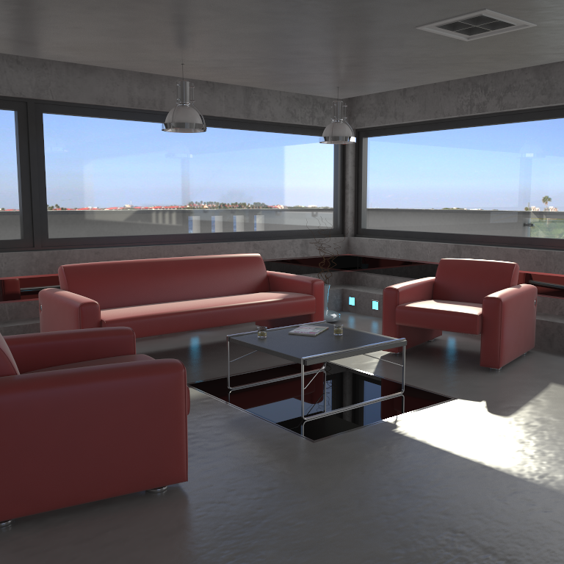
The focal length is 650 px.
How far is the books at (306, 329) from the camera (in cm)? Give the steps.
Edges: (288, 333), (328, 327)
True size: about 32.8 cm
Size in the image = sqrt((328 - 288)^2 + (333 - 327)^2) = 40 px
Distance from the camera = focal length * true size / size in the image = 650 * 32.8 / 40 = 533.0 cm
